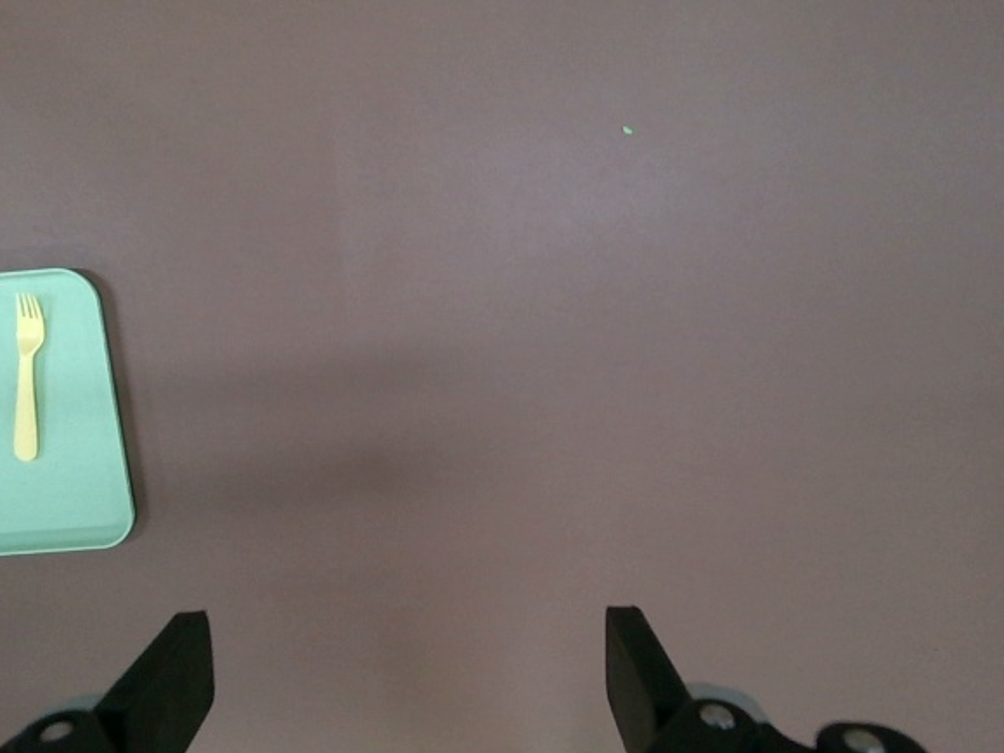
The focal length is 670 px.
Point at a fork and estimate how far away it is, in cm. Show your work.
Pixel: (28, 314)
Opposite edges: (28, 461), (30, 295)
Apparent span = sqrt((30 - 28)^2 + (461 - 295)^2) = 166 px
Real span ≈ 15.7 cm
Distance from the camera = focal length * real span / apparent span = 670 * 15.7 / 166 = 63.4 cm
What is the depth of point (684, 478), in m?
0.623
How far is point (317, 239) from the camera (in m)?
0.591
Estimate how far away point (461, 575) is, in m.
0.648
